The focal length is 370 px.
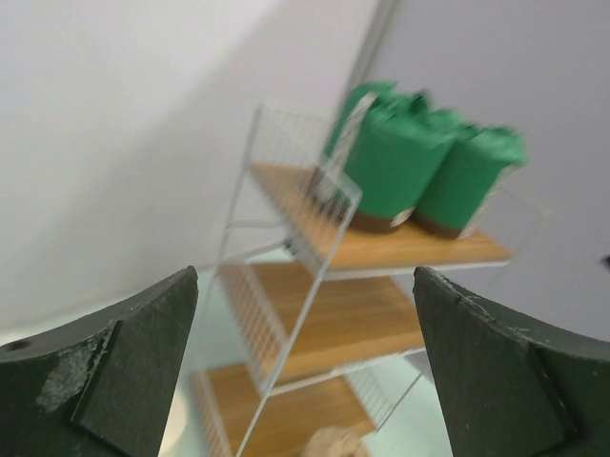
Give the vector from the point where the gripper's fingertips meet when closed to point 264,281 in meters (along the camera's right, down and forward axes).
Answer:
(-0.060, 0.053, 0.379)

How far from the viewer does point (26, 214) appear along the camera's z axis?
21.12 inches

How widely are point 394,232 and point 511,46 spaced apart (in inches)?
19.08

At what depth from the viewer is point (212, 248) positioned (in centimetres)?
88.0

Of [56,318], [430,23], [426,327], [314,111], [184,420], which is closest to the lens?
[426,327]

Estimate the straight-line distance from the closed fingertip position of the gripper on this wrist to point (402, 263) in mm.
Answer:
237

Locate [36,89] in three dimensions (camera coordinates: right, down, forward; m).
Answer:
(-0.339, -0.178, 0.460)

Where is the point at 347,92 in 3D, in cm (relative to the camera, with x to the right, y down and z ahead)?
(9.5, -33.6, 90.0)

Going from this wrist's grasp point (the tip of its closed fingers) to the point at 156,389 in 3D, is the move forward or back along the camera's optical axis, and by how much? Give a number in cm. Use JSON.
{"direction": "back", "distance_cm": 3.9}

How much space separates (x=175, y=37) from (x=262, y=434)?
62.2 centimetres

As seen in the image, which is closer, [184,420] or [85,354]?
[85,354]

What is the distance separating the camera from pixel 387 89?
0.352m

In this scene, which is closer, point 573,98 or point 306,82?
point 573,98

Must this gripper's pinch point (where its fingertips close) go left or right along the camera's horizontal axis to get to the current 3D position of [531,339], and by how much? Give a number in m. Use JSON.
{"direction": "right", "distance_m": 0.047}

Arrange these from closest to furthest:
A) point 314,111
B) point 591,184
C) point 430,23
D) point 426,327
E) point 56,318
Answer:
point 426,327 → point 591,184 → point 56,318 → point 430,23 → point 314,111

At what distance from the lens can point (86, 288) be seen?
2.245 ft

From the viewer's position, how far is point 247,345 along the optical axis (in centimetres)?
43.3

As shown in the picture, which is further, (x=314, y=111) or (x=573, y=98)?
(x=314, y=111)

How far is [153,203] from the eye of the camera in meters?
0.686

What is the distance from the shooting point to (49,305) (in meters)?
0.648

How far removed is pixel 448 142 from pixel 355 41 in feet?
1.905

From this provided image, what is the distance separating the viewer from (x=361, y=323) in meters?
0.522

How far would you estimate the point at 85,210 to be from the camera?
1.962ft

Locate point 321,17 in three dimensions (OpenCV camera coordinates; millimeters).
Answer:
(26, -416, 718)

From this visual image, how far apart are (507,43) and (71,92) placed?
27.72 inches

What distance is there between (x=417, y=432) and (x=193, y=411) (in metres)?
0.417

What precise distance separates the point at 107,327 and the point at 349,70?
890mm
